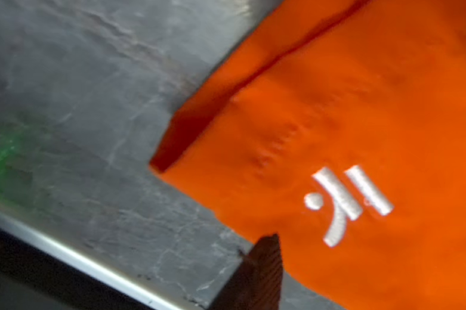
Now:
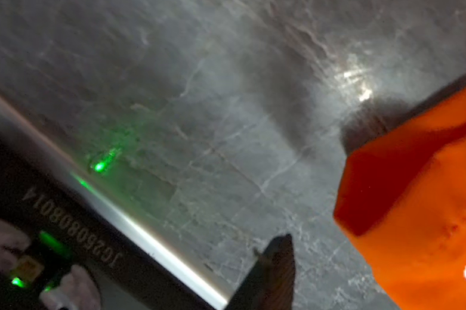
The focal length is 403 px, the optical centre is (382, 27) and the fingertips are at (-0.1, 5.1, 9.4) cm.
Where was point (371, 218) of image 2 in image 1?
[174, 158]
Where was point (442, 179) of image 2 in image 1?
[243, 119]
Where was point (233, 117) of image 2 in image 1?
[59, 100]
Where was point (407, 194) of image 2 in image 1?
[209, 135]
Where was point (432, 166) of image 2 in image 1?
[230, 108]
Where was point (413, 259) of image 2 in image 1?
[232, 190]
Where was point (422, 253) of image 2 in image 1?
[238, 184]
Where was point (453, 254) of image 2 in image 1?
[272, 182]
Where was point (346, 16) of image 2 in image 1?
out of view
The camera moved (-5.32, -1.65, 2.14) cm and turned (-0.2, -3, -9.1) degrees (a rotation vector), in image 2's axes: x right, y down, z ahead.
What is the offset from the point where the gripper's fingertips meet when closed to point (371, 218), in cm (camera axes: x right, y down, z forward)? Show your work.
Match in image 1: (174, 158)
Lens distortion: small
Corrected for the turn = (174, 158) rotated by (0.2, 3, 9.1) degrees = (183, 121)
Parallax in x = 183 - 371 = -188 px
Pixels from centre = 183 - 382 = -199 px
Depth = (focal length · move right - pixels from centre · move ahead) / parallax = (403 · (-5.32) - (-199) · 2.14) / (-188) = (-2143.96 - (-425.86)) / (-188) = -1718.1 / (-188) = 9.1 cm
Right of the camera ≈ -0.3 cm
Down from the camera ≈ 4.0 cm
From the fingertips = (right, down, depth) - fingertips = (-0.3, 4.0, 9.1) - (-0.1, 5.1, 9.4) = (-0.2, -1.1, -0.3) cm
Between the fingers? maybe
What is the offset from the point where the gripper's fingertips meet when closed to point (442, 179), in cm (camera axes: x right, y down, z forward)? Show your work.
Match in image 1: (243, 119)
Lens distortion: small
Corrected for the turn = (243, 119) rotated by (0.2, 3, 9.1) degrees = (254, 95)
Parallax in x = 254 - 442 = -188 px
Pixels from centre = 254 - 382 = -128 px
Depth = (focal length · move right - pixels from centre · move ahead) / parallax = (403 · (-5.32) - (-128) · 2.14) / (-188) = (-2143.96 - (-273.92)) / (-188) = -1870.04 / (-188) = 9.9 cm
Right of the camera ≈ 1.5 cm
Down from the camera ≈ 3.5 cm
From the fingertips = (right, down, depth) - fingertips = (1.5, 3.5, 9.9) - (-0.1, 5.1, 9.4) = (1.6, -1.6, 0.5) cm
Between the fingers? maybe
